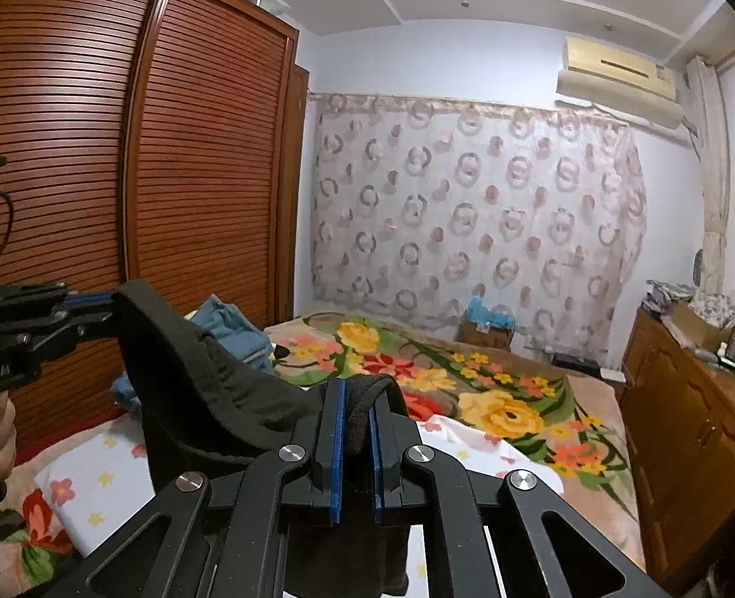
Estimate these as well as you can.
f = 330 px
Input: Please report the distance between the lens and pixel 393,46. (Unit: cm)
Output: 176.5 centimeters
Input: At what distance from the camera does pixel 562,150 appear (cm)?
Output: 154.3 centimeters
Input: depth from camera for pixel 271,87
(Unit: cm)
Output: 106.1 centimeters
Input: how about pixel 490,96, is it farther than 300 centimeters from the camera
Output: No
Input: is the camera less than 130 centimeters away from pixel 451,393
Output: Yes
